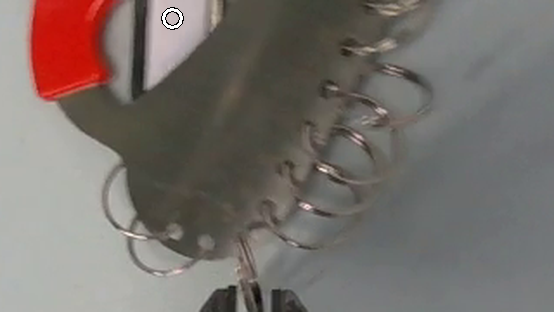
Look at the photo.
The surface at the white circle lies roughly three inches from the fingertips.
